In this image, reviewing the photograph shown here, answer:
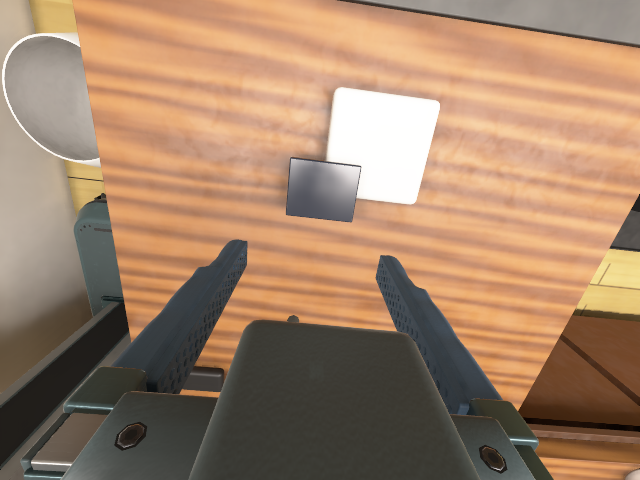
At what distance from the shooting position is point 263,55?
331mm

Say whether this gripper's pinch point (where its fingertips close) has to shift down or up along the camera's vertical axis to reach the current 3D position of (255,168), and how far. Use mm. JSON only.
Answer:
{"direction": "up", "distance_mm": 113}

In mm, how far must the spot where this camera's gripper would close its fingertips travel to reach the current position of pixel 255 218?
260

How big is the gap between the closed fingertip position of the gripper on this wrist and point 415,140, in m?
0.248

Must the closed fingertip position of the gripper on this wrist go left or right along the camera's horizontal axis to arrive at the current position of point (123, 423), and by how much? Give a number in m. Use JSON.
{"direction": "left", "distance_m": 0.032}

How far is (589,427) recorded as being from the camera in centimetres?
75.8

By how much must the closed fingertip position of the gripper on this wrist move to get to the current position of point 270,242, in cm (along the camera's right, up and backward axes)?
(-7.3, 0.9, -25.4)

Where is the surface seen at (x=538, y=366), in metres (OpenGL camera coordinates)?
(0.424, -0.245, -0.524)

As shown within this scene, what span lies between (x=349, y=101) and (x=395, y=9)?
0.118 meters

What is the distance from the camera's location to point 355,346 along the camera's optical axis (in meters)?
0.045

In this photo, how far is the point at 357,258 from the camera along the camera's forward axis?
1.423 feet

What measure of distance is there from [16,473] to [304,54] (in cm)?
92.4

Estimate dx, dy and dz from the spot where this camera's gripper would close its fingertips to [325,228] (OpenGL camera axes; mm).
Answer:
(13, 30, -246)

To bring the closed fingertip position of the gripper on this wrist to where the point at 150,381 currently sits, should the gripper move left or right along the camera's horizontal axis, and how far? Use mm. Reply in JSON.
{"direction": "left", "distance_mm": 40}

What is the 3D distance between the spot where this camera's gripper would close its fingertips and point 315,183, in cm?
19.4

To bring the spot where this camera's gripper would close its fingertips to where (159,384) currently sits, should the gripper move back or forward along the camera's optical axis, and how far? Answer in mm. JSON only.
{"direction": "back", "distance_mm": 97}

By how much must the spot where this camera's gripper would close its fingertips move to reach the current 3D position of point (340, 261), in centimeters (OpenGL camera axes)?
(3.7, -2.2, -26.7)

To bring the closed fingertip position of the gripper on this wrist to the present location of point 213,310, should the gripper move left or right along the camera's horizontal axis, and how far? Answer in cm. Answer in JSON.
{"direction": "left", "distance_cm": 4.0}

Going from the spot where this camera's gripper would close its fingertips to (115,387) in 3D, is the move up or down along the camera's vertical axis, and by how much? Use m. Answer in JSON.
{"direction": "down", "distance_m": 0.022}

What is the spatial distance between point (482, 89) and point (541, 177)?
0.515 feet
